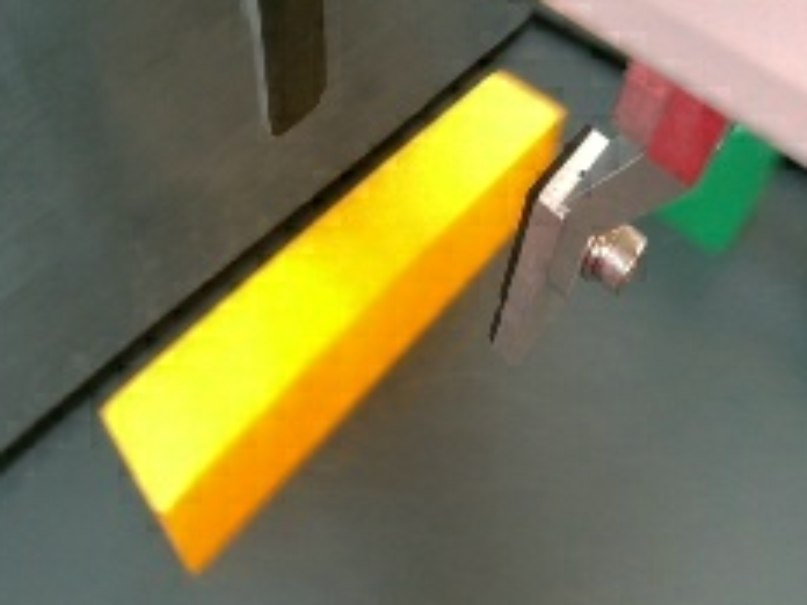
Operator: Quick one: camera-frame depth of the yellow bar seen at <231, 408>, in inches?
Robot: The camera sees the yellow bar seen at <231, 408> at a depth of 7 in.
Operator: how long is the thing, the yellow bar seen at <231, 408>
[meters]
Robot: Along its longest axis, the yellow bar seen at <231, 408> measures 0.20 m.
